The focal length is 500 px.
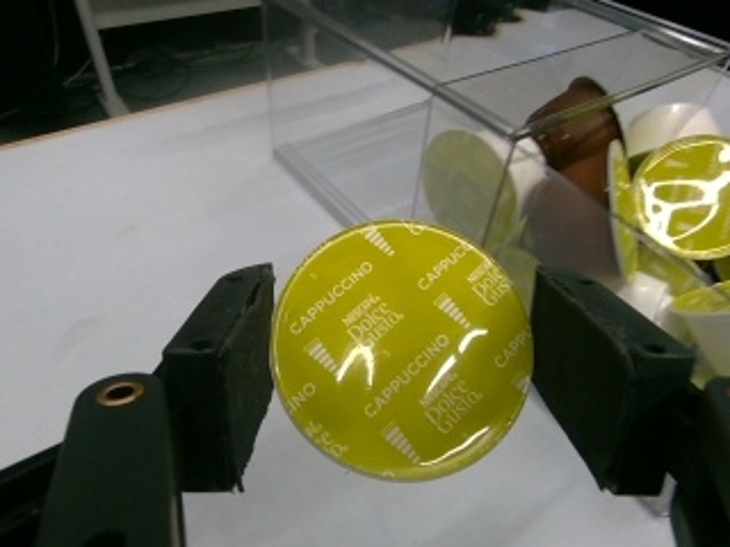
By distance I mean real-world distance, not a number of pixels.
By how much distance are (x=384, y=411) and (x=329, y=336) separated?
0.055 feet

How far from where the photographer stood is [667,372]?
0.222 ft

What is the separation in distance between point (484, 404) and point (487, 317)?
16 millimetres

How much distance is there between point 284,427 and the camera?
0.816 ft

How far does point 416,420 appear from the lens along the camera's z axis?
0.290 ft

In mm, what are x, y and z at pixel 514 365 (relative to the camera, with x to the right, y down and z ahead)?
(28, 17, 93)

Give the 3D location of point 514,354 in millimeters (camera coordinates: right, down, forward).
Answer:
(28, 15, 93)

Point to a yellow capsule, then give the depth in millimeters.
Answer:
(400,347), 91 millimeters

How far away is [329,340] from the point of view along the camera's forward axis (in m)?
0.092

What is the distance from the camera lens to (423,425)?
88 mm

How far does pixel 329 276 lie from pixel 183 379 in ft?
0.118

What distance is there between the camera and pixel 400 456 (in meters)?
0.087

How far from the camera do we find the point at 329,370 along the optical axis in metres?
0.090

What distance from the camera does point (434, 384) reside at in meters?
0.090
